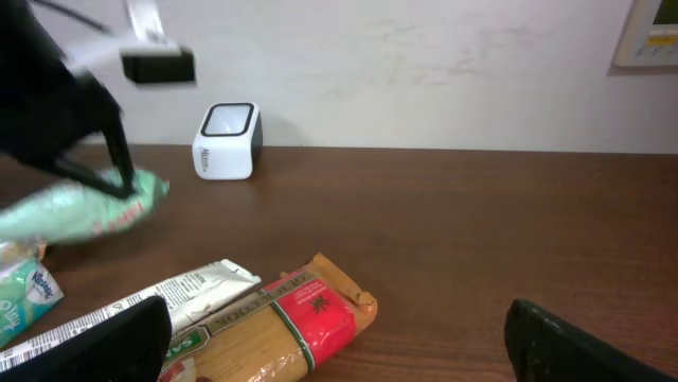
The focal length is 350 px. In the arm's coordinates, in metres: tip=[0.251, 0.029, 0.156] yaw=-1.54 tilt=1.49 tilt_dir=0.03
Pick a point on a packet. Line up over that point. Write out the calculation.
Packet: pixel (277, 333)
Spot straight below the gripper: below the image
Offset right in the image ≈ -0.047 m
Offset up in the image ≈ 0.098 m
Image right, in the arm's axes = (cos(yaw), sin(yaw)) = (cos(-1.54), sin(-1.54)) = (0.031, -1.000)
Image up, in the arm's axes = (-sin(yaw), cos(yaw)) = (1.000, 0.031)
Move = offset right · image right + offset up · image up = -0.047 · (0.031, -1.000) + 0.098 · (1.000, 0.031) = (0.097, 0.050) m
Goal = tip + move = (0.251, 0.029) + (0.097, 0.050) = (0.348, 0.079) m
Distance to move = √(0.097² + 0.050²) = 0.109 m
Lined up before moving (within 0.02 m)? 0.109 ≥ 0.02, so no
